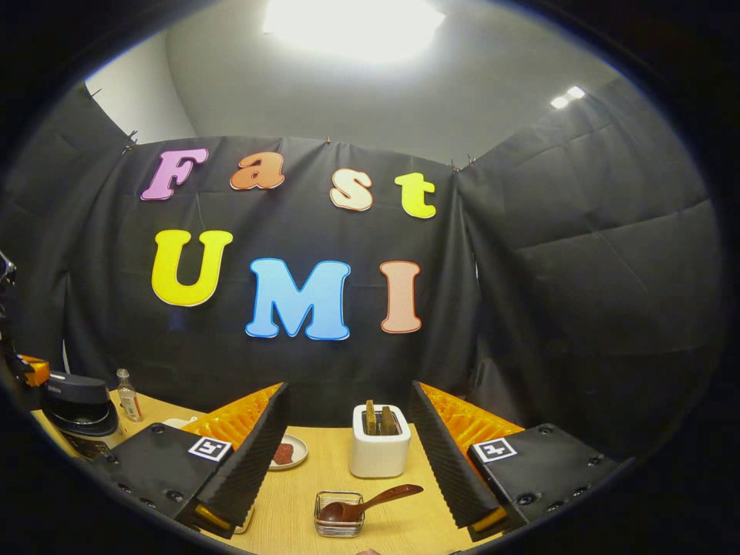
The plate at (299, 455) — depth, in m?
Around 0.457 m.
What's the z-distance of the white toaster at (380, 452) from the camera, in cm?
Around 37.9 cm.
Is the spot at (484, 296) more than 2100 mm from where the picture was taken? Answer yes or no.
No.
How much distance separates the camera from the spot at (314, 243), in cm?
Around 92.9 cm.
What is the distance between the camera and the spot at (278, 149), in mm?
Around 1038 mm.
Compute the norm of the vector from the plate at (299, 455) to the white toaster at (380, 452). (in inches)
Around 9.7 in.
